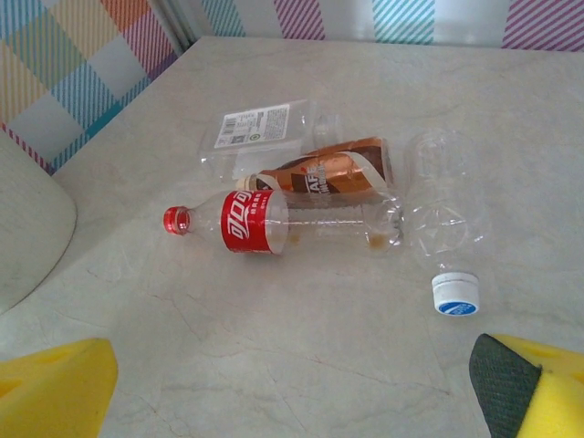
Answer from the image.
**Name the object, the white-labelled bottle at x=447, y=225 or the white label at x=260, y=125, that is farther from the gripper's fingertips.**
The white label

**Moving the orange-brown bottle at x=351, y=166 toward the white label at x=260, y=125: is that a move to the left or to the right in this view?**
Left

